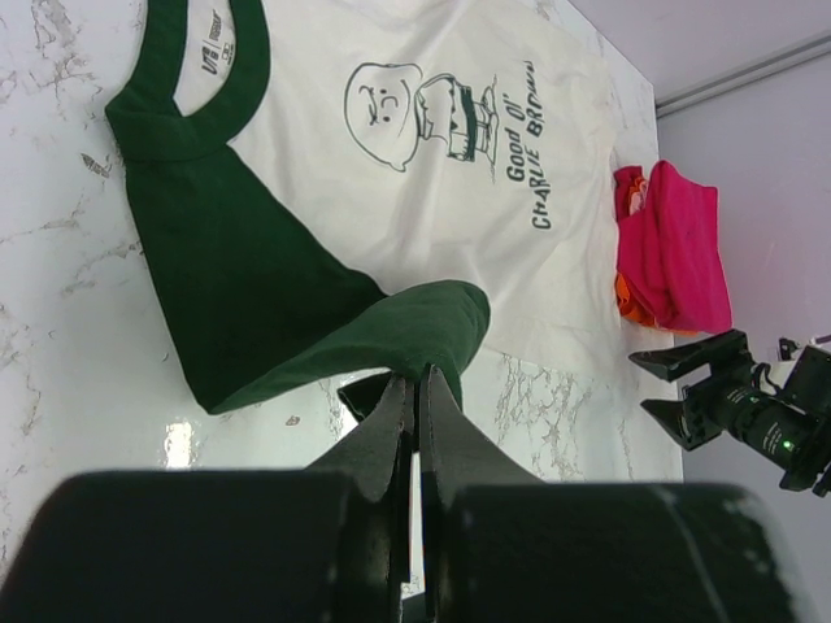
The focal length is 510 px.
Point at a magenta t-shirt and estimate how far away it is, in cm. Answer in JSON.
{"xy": [683, 253], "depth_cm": 69.1}
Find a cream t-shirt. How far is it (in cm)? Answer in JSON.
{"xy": [325, 195], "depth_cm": 38.0}
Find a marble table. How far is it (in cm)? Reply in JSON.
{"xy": [66, 325], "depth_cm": 26.1}
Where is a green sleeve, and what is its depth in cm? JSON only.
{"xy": [259, 300], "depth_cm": 33.1}
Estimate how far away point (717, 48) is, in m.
0.80
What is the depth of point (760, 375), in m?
0.55
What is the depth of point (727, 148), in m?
0.86
